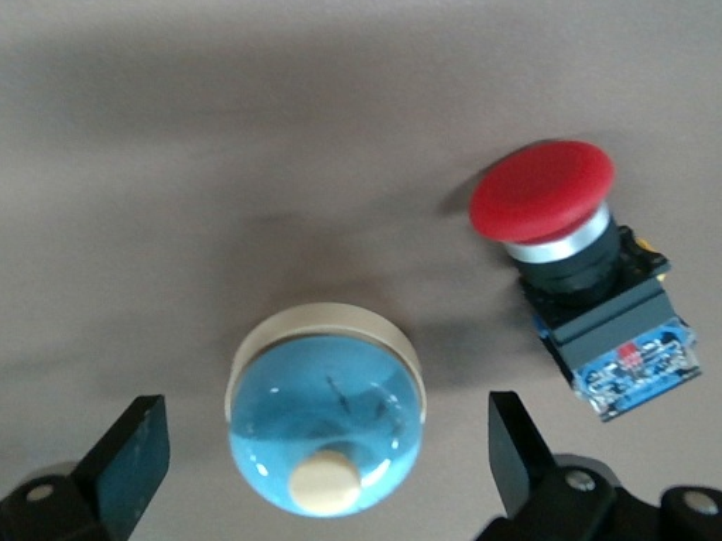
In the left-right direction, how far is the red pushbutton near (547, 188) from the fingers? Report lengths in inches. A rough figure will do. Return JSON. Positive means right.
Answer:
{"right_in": 2}
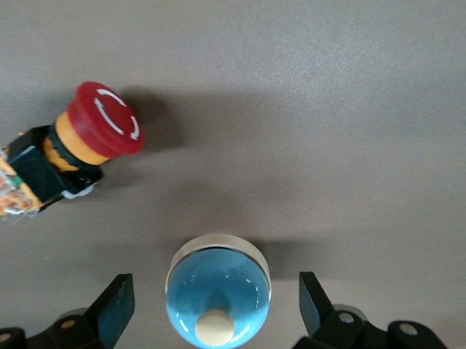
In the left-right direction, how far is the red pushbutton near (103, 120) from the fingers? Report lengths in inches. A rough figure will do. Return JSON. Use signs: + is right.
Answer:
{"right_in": -2}
